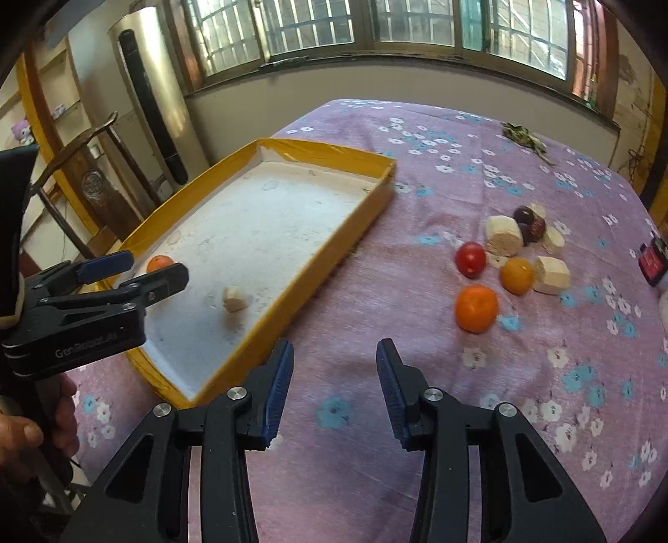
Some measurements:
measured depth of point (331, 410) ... 6 inches.
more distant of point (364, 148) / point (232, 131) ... Point (232, 131).
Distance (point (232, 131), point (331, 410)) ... 76 inches.
